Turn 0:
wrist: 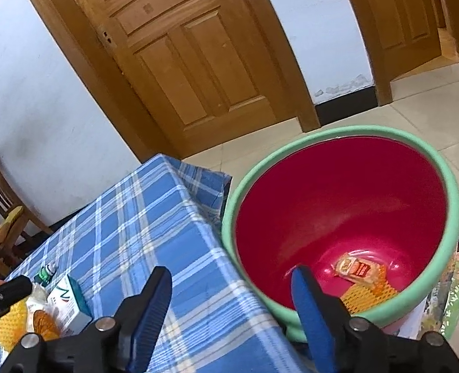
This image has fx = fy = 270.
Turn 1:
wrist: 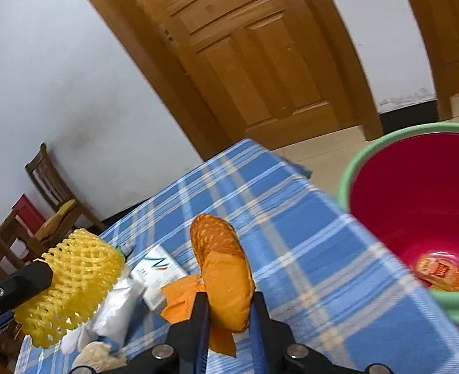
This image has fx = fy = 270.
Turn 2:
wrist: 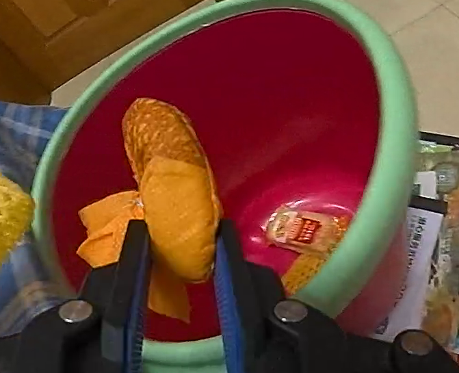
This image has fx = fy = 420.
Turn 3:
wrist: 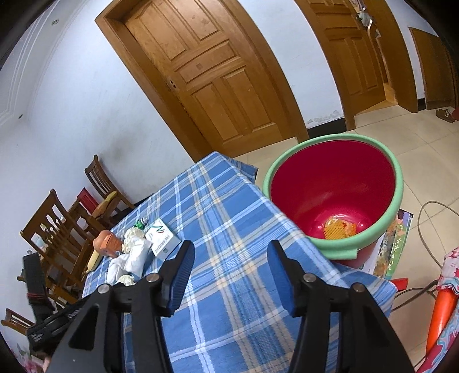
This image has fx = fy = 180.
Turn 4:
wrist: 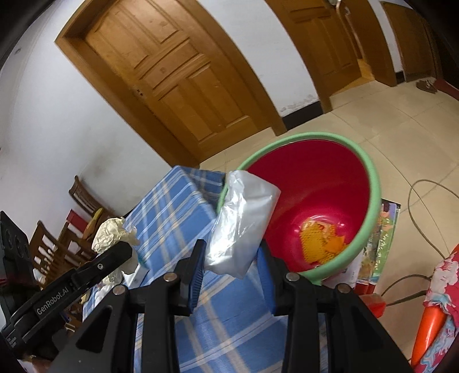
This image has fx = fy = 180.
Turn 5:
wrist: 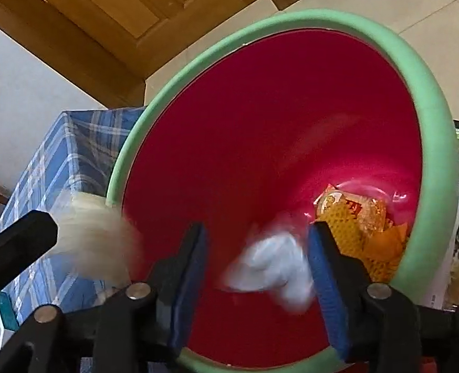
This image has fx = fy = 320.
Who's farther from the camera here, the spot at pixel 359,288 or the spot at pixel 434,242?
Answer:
the spot at pixel 434,242
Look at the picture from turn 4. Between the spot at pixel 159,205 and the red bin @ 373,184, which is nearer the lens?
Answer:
the red bin @ 373,184
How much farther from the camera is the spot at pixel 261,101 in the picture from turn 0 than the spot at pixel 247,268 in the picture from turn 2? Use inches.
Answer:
54.8 inches
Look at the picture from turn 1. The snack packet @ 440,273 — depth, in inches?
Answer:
12.6 inches
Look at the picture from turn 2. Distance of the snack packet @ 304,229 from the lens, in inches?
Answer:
16.3 inches
